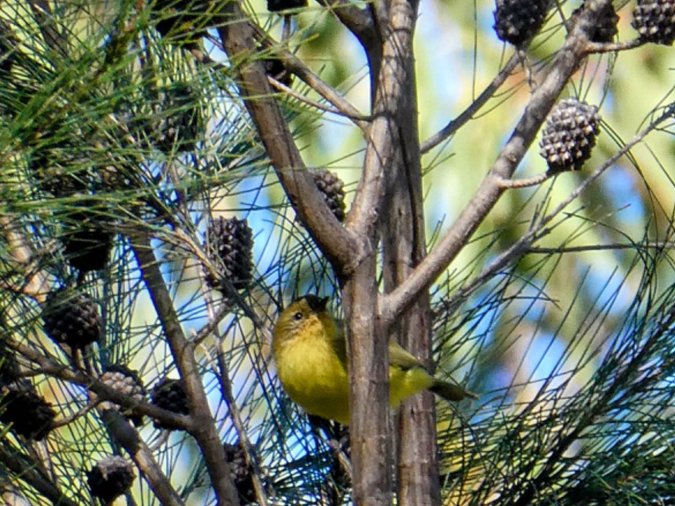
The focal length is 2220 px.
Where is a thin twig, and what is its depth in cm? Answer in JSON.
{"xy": [473, 104], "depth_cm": 84.3}
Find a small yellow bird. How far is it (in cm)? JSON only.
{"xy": [328, 362], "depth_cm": 100.4}
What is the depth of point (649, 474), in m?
0.864
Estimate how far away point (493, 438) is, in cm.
92.6
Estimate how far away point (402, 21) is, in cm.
82.5
